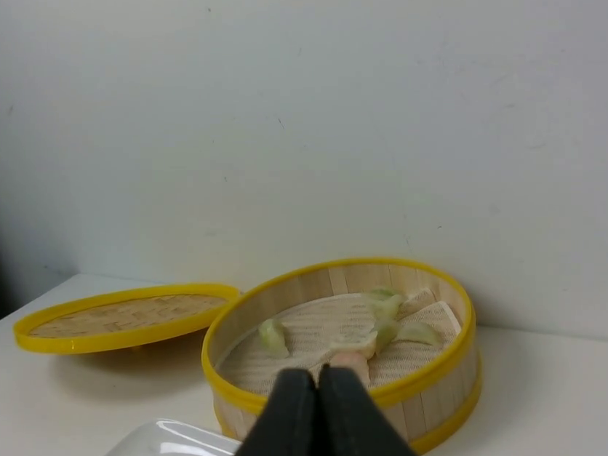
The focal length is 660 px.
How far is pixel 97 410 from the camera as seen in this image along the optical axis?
2.278 feet

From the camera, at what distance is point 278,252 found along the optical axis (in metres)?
0.822

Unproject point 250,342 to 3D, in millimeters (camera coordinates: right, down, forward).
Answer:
(-56, 121, 691)

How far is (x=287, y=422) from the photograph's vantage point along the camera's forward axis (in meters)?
0.092

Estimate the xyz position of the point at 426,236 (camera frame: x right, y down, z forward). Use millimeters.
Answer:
(129, 9, 699)

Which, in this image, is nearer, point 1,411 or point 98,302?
point 1,411

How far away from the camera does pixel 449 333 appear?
0.629 m

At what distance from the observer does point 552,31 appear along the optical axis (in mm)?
552

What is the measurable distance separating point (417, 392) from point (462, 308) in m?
0.128

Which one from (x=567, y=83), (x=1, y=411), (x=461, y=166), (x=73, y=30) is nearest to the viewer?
(x=567, y=83)

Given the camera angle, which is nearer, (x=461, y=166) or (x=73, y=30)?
(x=461, y=166)

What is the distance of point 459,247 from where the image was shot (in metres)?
0.684

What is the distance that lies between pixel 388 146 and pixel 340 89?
7.6 cm

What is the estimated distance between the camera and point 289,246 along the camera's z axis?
0.808 meters

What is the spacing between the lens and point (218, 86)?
0.756 meters

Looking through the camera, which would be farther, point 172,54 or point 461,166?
point 172,54

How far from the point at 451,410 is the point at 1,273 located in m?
0.954

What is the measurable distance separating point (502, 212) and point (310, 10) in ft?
0.892

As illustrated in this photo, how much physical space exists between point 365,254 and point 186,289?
27.7 centimetres

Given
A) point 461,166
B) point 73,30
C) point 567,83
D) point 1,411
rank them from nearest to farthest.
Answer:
point 567,83 < point 461,166 < point 1,411 < point 73,30

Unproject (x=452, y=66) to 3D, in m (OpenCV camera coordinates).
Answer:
(0.135, -0.147, 0.607)

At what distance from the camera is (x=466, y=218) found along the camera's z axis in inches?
26.15

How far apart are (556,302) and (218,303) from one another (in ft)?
1.283
